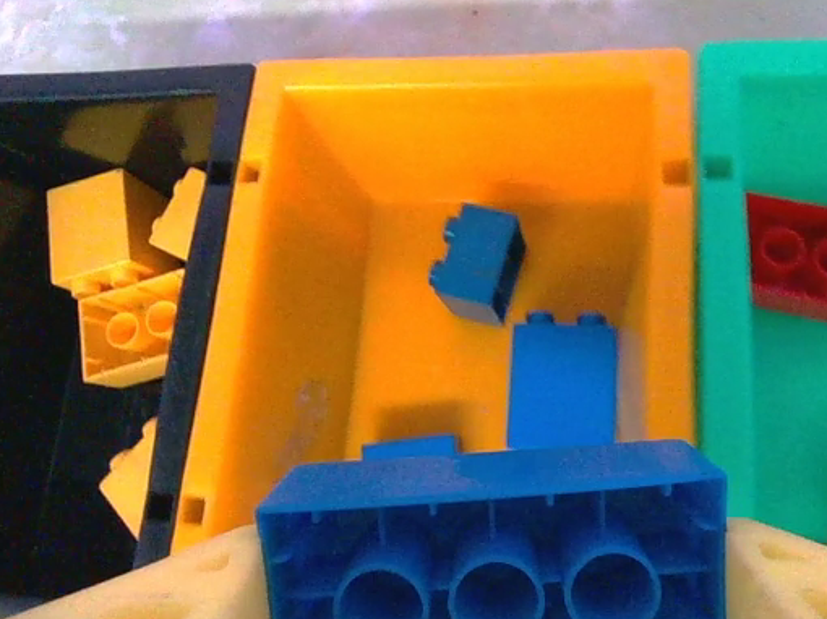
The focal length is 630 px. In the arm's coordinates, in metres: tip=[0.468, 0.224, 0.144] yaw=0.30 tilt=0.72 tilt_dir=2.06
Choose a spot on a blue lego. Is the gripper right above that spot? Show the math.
Blue lego: at (498, 537)
Spot straight below the gripper: (496, 557)
Gap right in the picture ≈ 0.003 m
Gap up in the picture ≈ 0.003 m
Picture right, in the arm's axes = (cos(yaw), sin(yaw)) = (cos(0.30), sin(0.30)) = (0.955, 0.296)
Picture up, in the arm's axes = (-sin(yaw), cos(yaw)) = (-0.296, 0.955)
Move = gap right × picture right + gap up × picture up = 0.003 × (0.955, 0.296) + 0.003 × (-0.296, 0.955) = (0.002, 0.004) m
Goal = tip + move = (0.468, 0.224) + (0.002, 0.004) = (0.470, 0.228) m
Length of the move = √(0.002² + 0.004²) = 0.004 m
Lined up (within 0.02 m)? 0.004 < 0.02, so yes
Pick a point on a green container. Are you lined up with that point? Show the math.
Green container: at (803, 423)
Spot straight below the gripper: (496, 557)
Gap right in the picture ≈ 0.081 m
Gap up in the picture ≈ 0.027 m
Picture right, in the arm's axes = (cos(yaw), sin(yaw)) = (cos(0.30), sin(0.30)) = (0.955, 0.296)
Picture up, in the arm's axes = (-sin(yaw), cos(yaw)) = (-0.296, 0.955)
Move = gap right × picture right + gap up × picture up = 0.081 × (0.955, 0.296) + 0.027 × (-0.296, 0.955) = (0.069, 0.050) m
Goal = tip + move = (0.468, 0.224) + (0.069, 0.050) = (0.537, 0.274) m
Length of the move = √(0.069² + 0.050²) = 0.085 m
Lined up (within 0.02 m)? 0.085 ≥ 0.02, so no
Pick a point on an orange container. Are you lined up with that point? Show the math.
Orange container: at (310, 292)
Spot straight below the gripper: (496, 557)
Gap right in the picture ≈ -0.069 m
Gap up in the picture ≈ 0.069 m
Picture right, in the arm's axes = (cos(yaw), sin(yaw)) = (cos(0.30), sin(0.30)) = (0.955, 0.296)
Picture up, in the arm's axes = (-sin(yaw), cos(yaw)) = (-0.296, 0.955)
Move = gap right × picture right + gap up × picture up = -0.069 × (0.955, 0.296) + 0.069 × (-0.296, 0.955) = (-0.086, 0.045) m
Goal = tip + move = (0.468, 0.224) + (-0.086, 0.045) = (0.382, 0.269) m
Length of the move = √((-0.086)² + 0.045²) = 0.097 m
Lined up (within 0.02 m)? 0.097 ≥ 0.02, so no
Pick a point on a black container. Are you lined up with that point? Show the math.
Black container: at (10, 344)
Spot straight below the gripper: (496, 557)
Gap right in the picture ≈ -0.194 m
Gap up in the picture ≈ 0.064 m
Picture right, in the arm's axes = (cos(yaw), sin(yaw)) = (cos(0.30), sin(0.30)) = (0.955, 0.296)
Picture up, in the arm's axes = (-sin(yaw), cos(yaw)) = (-0.296, 0.955)
Move = gap right × picture right + gap up × picture up = -0.194 × (0.955, 0.296) + 0.064 × (-0.296, 0.955) = (-0.204, 0.004) m
Goal = tip + move = (0.468, 0.224) + (-0.204, 0.004) = (0.264, 0.228) m
Length of the move = √((-0.204)² + 0.004²) = 0.204 m
Lined up (within 0.02 m)? 0.204 ≥ 0.02, so no
